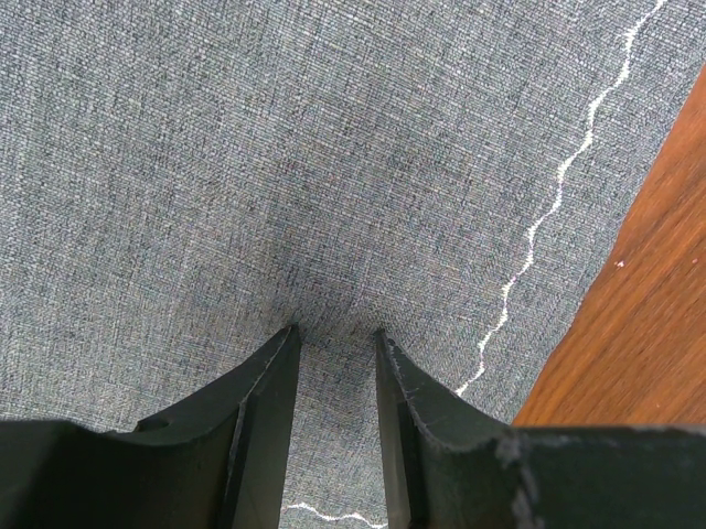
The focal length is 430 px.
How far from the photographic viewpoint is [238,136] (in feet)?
0.418

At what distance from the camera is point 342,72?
0.410ft

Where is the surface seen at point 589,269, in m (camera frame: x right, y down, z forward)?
(0.083, 0.001, 0.155)

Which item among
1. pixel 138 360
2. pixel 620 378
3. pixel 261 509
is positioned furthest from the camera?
pixel 620 378

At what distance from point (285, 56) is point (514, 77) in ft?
0.228

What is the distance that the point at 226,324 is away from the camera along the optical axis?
146mm

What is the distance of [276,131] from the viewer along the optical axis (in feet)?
0.420

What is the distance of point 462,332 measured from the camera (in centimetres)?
15.8

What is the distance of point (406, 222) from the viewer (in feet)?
0.465

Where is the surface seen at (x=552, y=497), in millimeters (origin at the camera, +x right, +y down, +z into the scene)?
(13, 16, 30)

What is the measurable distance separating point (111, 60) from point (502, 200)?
12.4 centimetres

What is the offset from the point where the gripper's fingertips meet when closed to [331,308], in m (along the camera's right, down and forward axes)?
(-0.002, -0.011, 0.000)

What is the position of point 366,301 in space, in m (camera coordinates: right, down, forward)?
(0.002, 0.012, 0.149)

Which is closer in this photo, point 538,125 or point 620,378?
point 538,125

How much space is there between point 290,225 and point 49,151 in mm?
72

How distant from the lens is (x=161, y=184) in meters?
0.129

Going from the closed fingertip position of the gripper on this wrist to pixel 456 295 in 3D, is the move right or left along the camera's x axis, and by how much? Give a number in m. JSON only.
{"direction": "right", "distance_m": 0.042}

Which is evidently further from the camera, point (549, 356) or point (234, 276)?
point (549, 356)

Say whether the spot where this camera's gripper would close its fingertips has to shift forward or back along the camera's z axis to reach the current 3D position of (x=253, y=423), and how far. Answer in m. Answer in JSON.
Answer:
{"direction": "back", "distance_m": 0.067}

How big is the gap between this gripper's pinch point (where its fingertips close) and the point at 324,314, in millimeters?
9

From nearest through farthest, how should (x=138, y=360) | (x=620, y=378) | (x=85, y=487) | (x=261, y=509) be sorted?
(x=85, y=487), (x=261, y=509), (x=138, y=360), (x=620, y=378)

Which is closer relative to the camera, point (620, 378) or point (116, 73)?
point (116, 73)

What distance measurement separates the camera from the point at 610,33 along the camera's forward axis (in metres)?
0.130

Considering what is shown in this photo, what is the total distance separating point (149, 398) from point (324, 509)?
0.085m

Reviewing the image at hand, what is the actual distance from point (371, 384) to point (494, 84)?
110mm

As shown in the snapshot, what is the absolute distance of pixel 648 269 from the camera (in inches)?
6.32

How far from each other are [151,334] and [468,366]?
4.49 inches
